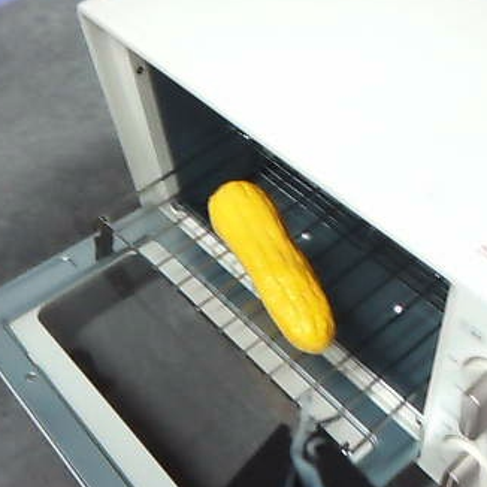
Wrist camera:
Query: I'm wondering whether the corn is less wide than 0.6in.
Result: No.
Query: Please estimate how far the corn at (269, 263) lies from the knobs at (481, 396). Roughly is fine. Use a full sentence.
Result: The direct distance between the corn and the knobs works out to 6in.
Query: Which is nearer in depth, the corn or the knobs? Use a full sentence.
Result: Comparing the corn and the knobs, the smaller distance from the camera belongs to the knobs.
